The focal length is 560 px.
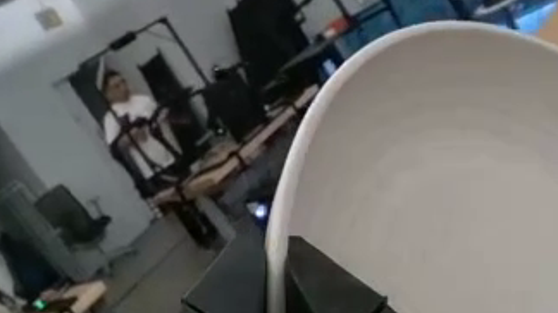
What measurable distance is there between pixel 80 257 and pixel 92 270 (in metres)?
0.187

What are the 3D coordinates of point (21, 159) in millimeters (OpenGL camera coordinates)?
(-2518, -25, -5193)

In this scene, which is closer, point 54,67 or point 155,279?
point 155,279

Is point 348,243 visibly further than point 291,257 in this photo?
Yes

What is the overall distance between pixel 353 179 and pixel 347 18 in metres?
4.527

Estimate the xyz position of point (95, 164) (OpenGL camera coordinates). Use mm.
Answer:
(-1869, -79, -5495)

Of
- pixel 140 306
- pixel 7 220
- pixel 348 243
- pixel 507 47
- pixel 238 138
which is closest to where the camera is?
pixel 348 243

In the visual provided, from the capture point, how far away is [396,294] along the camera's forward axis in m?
0.151

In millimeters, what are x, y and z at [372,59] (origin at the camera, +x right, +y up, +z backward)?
(24, 26, -151)

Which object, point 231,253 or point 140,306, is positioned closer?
point 231,253

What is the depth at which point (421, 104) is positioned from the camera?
0.546ft

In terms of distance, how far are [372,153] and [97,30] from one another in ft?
18.793

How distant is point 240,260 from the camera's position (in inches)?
3.56

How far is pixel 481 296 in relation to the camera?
0.162 meters

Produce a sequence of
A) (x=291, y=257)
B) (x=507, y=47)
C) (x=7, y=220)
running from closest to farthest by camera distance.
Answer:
1. (x=291, y=257)
2. (x=507, y=47)
3. (x=7, y=220)

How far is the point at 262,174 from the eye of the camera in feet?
11.977

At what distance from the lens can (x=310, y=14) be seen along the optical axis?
4.494 meters

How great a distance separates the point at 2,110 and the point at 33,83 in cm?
39.9

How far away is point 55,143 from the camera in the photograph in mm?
5316

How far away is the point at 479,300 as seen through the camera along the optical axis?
162 millimetres

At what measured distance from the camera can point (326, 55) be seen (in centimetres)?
440.8

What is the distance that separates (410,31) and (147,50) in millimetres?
4418

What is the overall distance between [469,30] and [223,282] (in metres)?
0.122
